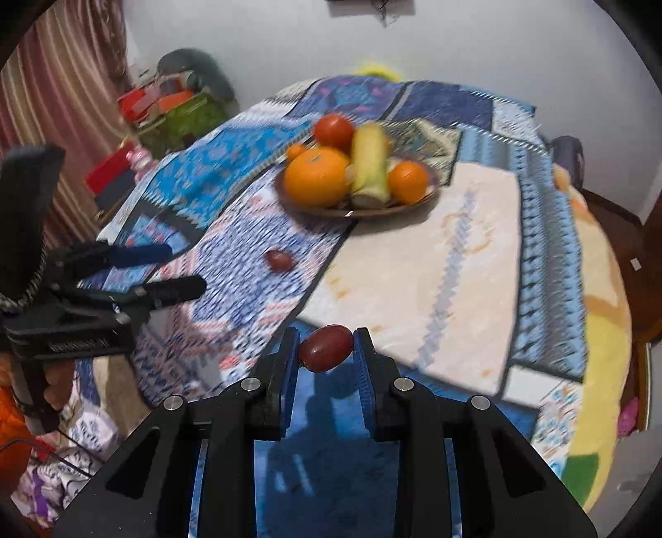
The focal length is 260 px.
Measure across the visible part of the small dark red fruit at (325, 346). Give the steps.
Real span ~ 2.0 cm
Edges: (315, 330), (337, 366)
Span in the image = sqrt((337 - 315)**2 + (366 - 330)**2) = 42 px
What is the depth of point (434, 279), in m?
0.20
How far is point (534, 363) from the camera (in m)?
0.14
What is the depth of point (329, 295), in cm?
20.4
